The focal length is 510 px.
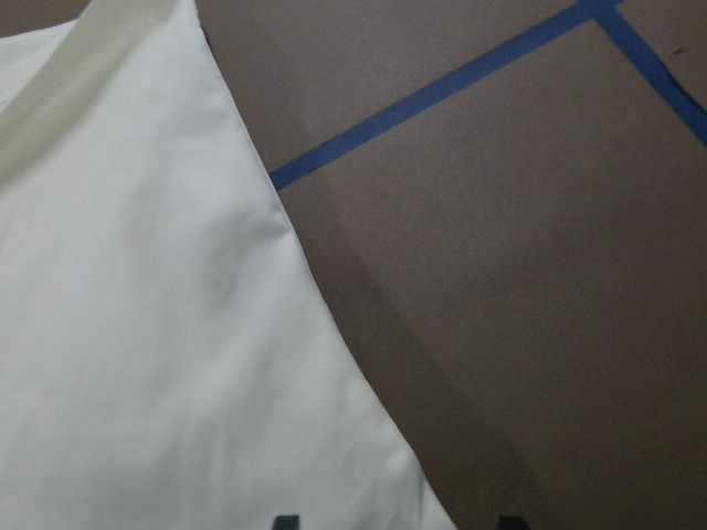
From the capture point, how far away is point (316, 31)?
0.245 metres

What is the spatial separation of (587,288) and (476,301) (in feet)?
0.129

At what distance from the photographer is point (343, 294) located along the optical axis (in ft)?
0.666

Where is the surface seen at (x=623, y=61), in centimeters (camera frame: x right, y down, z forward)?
(10.9, -8.2, 20.7)

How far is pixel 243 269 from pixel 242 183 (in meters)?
0.036

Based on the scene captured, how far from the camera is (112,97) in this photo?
0.244 metres

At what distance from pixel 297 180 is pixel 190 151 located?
0.049m

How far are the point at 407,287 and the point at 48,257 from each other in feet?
0.530

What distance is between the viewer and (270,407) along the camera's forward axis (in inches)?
7.50

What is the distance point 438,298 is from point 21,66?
0.260m

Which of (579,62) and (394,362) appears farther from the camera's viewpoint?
(579,62)

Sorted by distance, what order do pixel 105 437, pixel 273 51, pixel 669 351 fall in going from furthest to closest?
1. pixel 273 51
2. pixel 105 437
3. pixel 669 351

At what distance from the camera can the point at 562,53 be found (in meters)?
0.214

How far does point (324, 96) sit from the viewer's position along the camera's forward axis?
0.233 m

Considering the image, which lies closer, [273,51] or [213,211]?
[213,211]

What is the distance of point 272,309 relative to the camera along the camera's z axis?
0.660ft

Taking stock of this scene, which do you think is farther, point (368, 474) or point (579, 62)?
point (579, 62)

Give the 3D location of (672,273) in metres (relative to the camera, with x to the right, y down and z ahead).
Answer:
(0.112, 0.003, 0.180)

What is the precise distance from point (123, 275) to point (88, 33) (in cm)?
12.9

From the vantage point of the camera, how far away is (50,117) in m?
0.256

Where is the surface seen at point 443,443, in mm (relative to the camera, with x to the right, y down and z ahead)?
(31, 63, 179)

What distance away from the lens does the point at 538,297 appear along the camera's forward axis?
0.187 metres

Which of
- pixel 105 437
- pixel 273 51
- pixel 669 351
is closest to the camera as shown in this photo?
pixel 669 351
